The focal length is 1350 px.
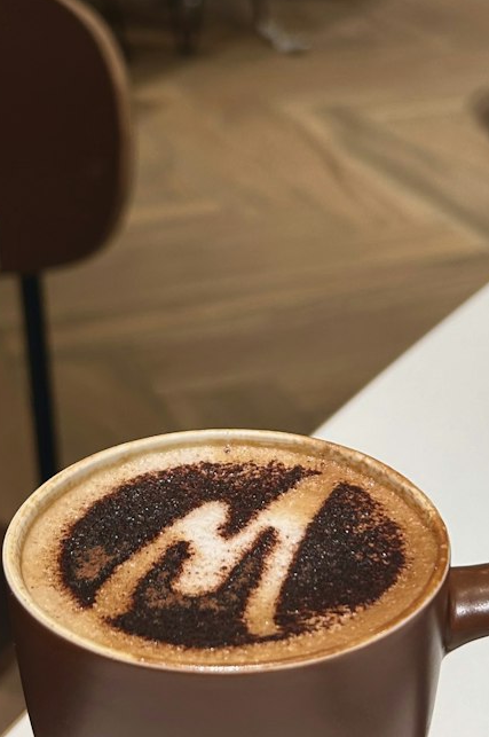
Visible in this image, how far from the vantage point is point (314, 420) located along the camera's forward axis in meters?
2.10

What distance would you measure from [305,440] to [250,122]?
3.33 meters

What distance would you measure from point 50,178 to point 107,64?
0.38 ft

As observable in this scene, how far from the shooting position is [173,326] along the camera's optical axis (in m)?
2.47

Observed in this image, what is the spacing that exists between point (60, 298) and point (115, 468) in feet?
7.58

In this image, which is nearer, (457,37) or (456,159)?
(456,159)

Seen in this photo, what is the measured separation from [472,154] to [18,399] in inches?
61.7

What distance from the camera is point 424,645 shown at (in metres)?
0.28

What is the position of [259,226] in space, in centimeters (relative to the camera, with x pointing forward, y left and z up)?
(292, -3, 31)

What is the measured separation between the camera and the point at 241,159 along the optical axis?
10.9 ft

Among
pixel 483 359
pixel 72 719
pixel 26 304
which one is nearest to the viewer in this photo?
pixel 72 719

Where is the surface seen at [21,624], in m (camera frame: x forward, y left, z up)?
(0.29, 0.05, -0.05)

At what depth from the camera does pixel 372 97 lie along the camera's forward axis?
380 centimetres

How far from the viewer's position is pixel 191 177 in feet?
10.5

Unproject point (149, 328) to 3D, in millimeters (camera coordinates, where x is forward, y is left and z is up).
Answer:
(2465, 174, 73)

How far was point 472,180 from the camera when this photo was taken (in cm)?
316

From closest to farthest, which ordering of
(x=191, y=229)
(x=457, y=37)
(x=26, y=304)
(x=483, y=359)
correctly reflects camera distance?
(x=483, y=359) → (x=26, y=304) → (x=191, y=229) → (x=457, y=37)

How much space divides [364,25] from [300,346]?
2580mm

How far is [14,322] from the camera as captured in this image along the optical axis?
8.21 ft

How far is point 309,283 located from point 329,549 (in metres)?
2.35

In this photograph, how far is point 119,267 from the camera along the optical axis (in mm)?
2736

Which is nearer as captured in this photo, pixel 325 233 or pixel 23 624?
pixel 23 624
